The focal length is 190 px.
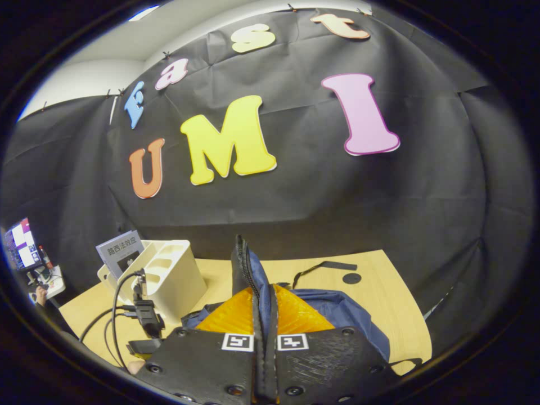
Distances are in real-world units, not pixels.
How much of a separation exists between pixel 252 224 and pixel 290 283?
0.25 meters

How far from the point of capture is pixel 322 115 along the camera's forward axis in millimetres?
467

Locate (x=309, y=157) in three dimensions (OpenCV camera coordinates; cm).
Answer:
(11.4, -14.9, 50.9)

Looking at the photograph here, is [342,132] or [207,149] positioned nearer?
[342,132]

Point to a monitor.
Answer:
[21,243]

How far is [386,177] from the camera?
1.476 feet

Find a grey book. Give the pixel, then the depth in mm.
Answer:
(121,250), 371 mm

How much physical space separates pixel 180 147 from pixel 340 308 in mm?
816

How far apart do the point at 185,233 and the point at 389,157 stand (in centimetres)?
80.8

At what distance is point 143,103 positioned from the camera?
72.2 centimetres

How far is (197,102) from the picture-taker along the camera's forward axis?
608mm

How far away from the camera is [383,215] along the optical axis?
0.49 meters

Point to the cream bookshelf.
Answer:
(169, 275)

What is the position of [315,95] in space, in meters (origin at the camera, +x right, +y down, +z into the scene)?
(0.140, -0.372, 0.462)

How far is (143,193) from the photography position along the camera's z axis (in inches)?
31.43

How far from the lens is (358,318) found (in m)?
0.25

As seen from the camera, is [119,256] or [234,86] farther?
[234,86]

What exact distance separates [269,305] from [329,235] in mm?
503

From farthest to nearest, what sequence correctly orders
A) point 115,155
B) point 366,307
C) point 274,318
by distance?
point 115,155 → point 366,307 → point 274,318

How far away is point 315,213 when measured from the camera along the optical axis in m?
0.54
